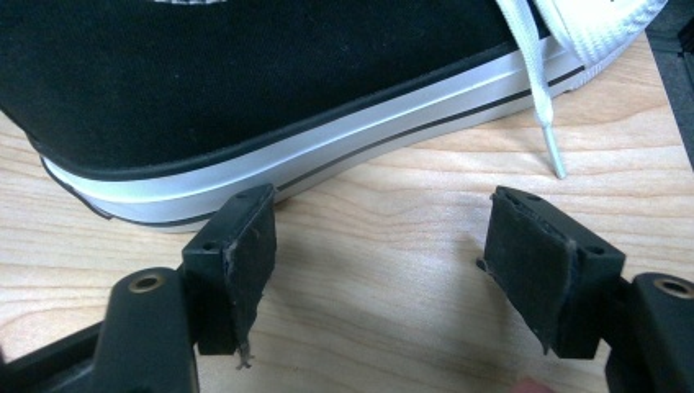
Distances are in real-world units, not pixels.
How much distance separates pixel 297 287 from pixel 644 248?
10.7 centimetres

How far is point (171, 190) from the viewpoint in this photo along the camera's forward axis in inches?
3.62

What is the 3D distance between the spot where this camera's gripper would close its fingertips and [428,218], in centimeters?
1.7

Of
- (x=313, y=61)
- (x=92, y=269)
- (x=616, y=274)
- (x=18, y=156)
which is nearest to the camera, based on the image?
(x=616, y=274)

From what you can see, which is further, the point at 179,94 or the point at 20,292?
the point at 20,292

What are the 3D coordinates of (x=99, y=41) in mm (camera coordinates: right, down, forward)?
(-46, -29, 66)

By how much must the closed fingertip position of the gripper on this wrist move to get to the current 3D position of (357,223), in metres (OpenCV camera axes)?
(-0.005, 0.002, 0.001)

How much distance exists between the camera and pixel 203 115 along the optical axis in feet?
0.27

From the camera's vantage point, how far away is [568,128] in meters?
0.13

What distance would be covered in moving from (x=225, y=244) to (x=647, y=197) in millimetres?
133

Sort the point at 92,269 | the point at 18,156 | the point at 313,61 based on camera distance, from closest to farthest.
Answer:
the point at 313,61 → the point at 92,269 → the point at 18,156

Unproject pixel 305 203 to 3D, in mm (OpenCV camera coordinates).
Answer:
(-13, 3, 117)

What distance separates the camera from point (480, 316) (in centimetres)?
9.9

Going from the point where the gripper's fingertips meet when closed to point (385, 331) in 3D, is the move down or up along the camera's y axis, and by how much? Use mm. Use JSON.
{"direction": "down", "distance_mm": 30}

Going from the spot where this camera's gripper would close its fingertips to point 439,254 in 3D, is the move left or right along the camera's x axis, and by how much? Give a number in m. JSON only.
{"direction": "right", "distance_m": 0.019}

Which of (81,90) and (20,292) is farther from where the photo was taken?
(20,292)

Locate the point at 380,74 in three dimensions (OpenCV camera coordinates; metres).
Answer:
(0.009, -0.032, 0.095)

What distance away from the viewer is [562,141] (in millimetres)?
129

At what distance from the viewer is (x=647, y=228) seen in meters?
0.11

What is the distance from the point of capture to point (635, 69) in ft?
0.48

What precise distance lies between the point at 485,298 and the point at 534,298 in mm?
30

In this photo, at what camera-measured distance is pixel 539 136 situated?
0.13m

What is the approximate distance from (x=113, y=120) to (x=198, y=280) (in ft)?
0.14

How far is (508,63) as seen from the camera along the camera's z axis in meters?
0.11

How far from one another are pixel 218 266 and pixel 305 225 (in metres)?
0.05

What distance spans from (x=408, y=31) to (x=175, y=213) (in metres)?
0.08

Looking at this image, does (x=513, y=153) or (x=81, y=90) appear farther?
(x=513, y=153)
